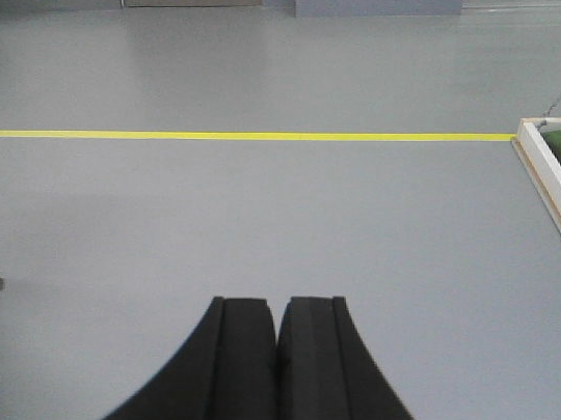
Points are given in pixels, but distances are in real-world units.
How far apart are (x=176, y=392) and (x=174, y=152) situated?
1.861 metres

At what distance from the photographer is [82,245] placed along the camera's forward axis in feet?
4.923

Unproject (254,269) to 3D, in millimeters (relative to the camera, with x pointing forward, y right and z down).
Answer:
(1378, -71, 158)

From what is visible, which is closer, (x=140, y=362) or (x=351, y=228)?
(x=140, y=362)

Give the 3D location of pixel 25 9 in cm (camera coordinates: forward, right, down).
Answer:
(361.2, -178.8, -140.9)

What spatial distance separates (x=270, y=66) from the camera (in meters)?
2.508

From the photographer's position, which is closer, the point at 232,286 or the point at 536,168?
the point at 232,286

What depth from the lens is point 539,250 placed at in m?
1.374

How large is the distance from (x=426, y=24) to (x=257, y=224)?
1.913 m

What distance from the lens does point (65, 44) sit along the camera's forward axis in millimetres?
2972

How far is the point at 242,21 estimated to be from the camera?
3098mm

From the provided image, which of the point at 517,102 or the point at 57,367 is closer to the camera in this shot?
the point at 57,367

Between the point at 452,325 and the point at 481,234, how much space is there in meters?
0.351

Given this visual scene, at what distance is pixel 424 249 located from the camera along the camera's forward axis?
1.404 meters

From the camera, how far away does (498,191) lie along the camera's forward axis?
1589 millimetres

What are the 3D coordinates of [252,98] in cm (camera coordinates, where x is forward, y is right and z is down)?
(224.3, -12.0, -49.4)

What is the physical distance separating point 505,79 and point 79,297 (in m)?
1.909

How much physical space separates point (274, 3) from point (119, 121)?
1647 mm

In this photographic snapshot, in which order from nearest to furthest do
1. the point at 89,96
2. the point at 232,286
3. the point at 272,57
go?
the point at 232,286
the point at 89,96
the point at 272,57

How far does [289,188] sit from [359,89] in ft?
2.627

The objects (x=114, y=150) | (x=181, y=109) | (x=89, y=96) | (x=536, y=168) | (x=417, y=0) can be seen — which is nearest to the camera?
(x=536, y=168)

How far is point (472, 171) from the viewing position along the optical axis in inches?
66.21

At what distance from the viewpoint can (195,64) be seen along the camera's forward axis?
2598 mm
